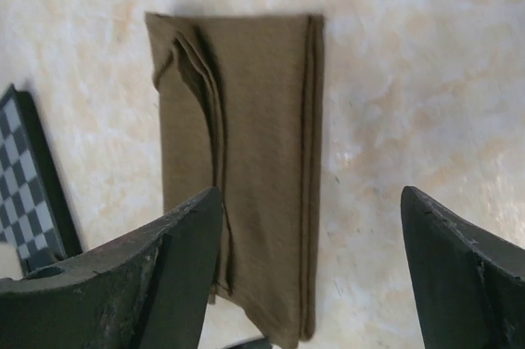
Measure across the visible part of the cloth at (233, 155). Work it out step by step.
Real span ~ 23.9 cm
Edges: (233, 301), (234, 17)
Span in the image = sqrt((234 - 233)**2 + (301 - 17)**2) = 284 px
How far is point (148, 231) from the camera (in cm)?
9.7
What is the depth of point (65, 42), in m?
0.46
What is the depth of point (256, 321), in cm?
32.6
